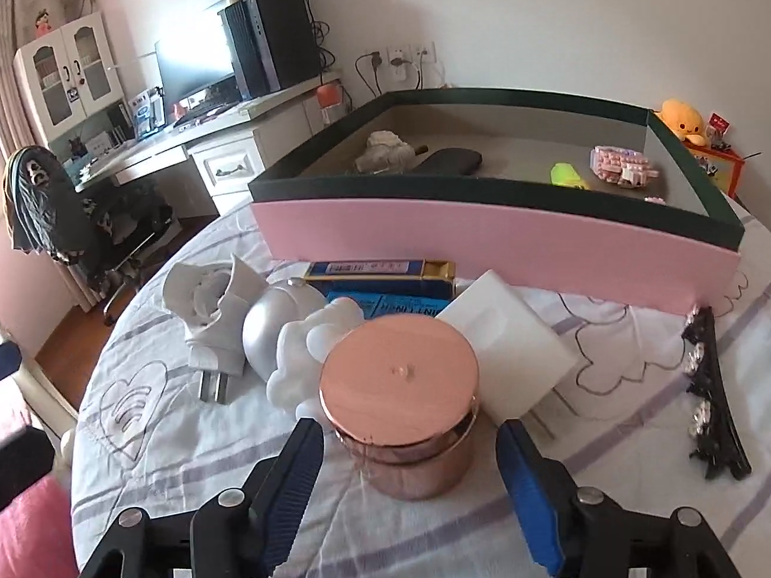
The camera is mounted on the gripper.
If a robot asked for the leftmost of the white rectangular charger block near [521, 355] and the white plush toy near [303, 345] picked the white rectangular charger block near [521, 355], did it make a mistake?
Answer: yes
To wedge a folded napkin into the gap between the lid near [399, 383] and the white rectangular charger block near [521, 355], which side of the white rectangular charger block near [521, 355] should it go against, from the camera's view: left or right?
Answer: left
